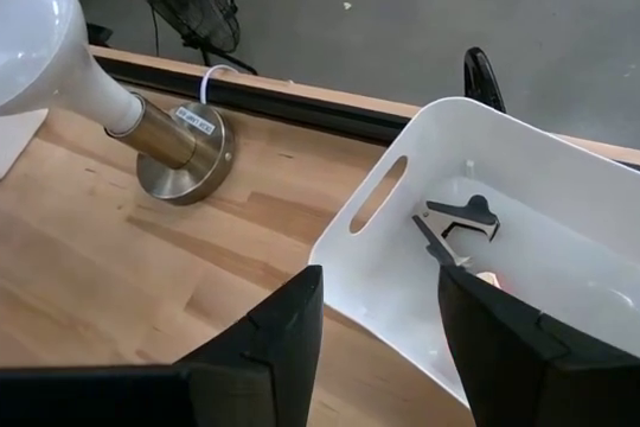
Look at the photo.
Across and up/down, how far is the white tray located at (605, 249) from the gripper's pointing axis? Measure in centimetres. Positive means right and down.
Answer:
[14.7, 4.8]
